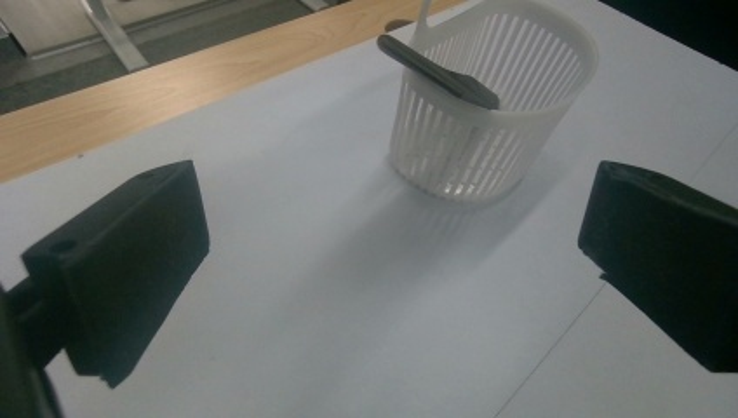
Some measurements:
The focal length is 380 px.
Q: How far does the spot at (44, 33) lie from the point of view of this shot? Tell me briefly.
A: The camera is separated from the spot at (44, 33) by 122.2cm.
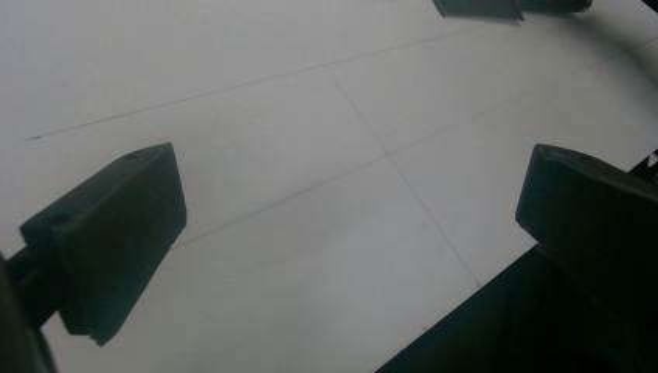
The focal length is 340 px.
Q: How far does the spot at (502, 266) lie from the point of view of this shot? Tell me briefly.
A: The camera is separated from the spot at (502, 266) by 22.8cm.
